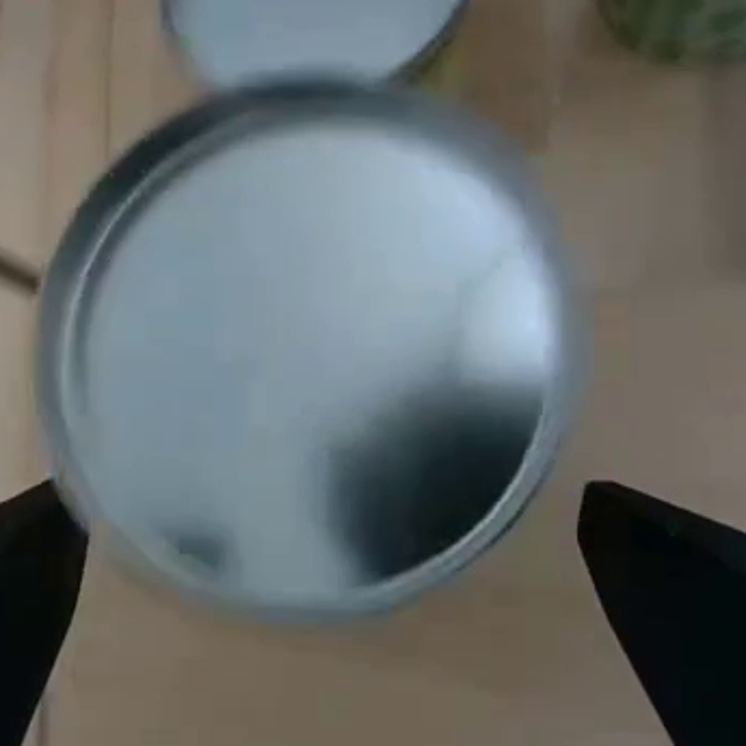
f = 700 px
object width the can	6 cm
